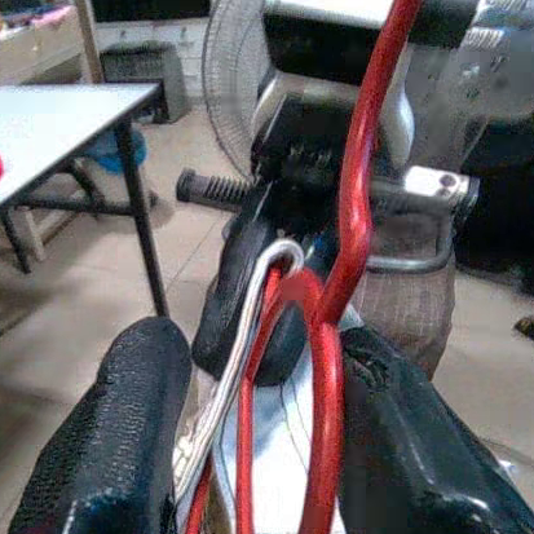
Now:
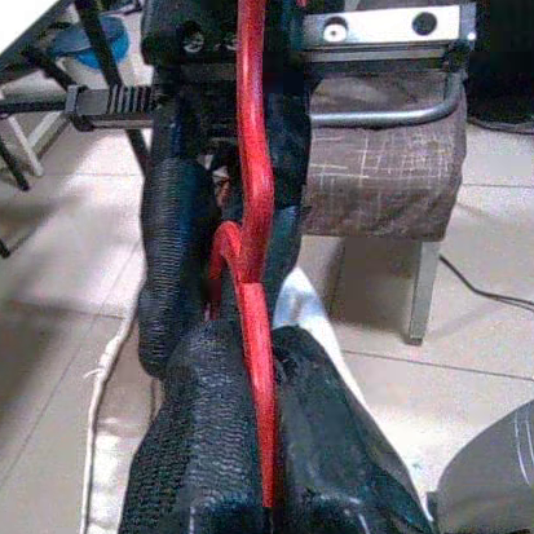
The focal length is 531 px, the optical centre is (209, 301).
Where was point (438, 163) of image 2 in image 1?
[431, 312]
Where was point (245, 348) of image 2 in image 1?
on the gripper
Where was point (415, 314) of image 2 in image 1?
hidden
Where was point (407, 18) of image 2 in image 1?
moved
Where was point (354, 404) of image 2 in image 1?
on the gripper
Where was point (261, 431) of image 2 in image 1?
on the gripper
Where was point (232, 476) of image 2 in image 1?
on the gripper
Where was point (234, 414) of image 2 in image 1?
on the gripper
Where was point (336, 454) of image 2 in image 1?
on the gripper
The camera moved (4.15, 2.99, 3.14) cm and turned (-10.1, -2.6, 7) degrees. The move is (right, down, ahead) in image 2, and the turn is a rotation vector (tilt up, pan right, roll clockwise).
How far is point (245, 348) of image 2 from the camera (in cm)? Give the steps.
Same point in image 1: it moves with the camera, so can't triangulate
Estimated depth ≈ 7.5 cm
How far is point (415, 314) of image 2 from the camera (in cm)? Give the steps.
Same point in image 1: hidden, so can't triangulate
Estimated depth ≈ 100.5 cm
